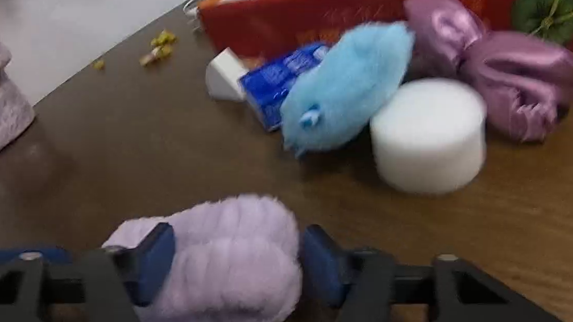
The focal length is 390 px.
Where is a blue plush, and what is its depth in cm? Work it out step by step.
Position in the image: (331, 101)
Edge pixels: (321, 62), (374, 114)
Span in pixels = √((374 − 321)² + (114 − 62)²) = 74 px
Actual span ≈ 3.6 cm
Distance from the camera = focal length × actual span / span in pixels = 390 × 3.6 / 74 = 19.0 cm
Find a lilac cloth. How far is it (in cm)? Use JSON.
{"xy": [233, 276], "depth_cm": 11.3}
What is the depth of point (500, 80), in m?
0.164
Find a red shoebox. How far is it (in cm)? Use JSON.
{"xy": [547, 1], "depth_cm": 18.4}
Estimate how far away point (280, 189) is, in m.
0.215
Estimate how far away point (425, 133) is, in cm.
16.1
